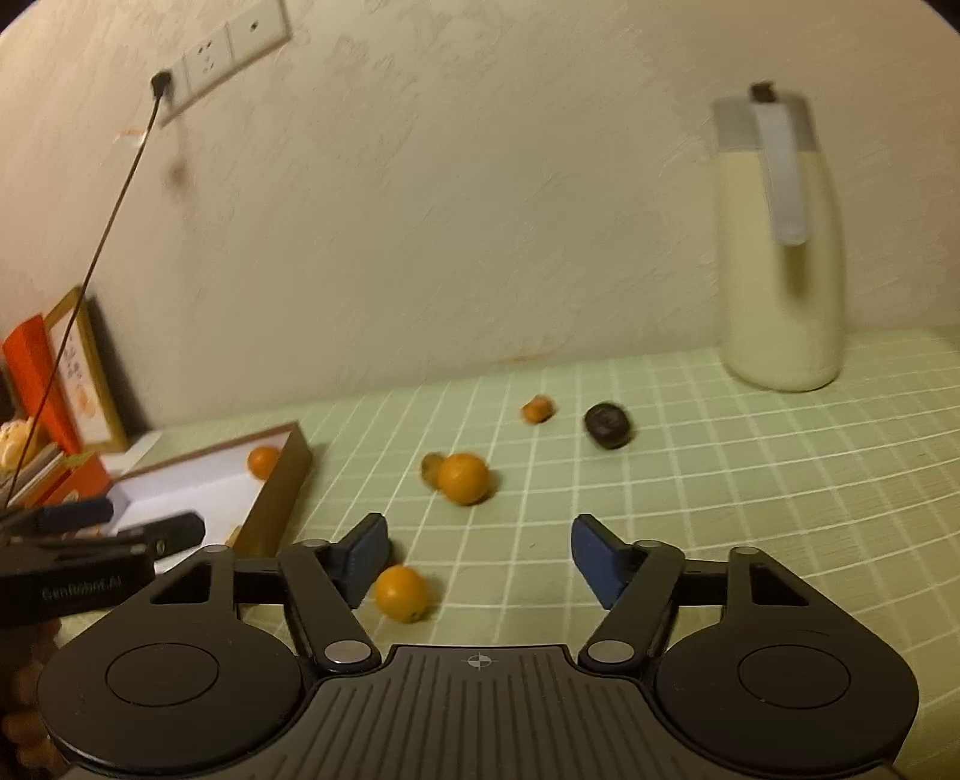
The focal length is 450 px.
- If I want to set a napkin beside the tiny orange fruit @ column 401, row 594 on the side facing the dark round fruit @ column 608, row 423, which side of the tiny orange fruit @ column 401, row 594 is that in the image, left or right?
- Right.
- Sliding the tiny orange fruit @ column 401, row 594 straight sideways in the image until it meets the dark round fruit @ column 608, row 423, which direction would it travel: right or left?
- Right.
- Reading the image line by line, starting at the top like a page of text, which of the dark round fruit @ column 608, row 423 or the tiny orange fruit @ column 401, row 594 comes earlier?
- The dark round fruit.
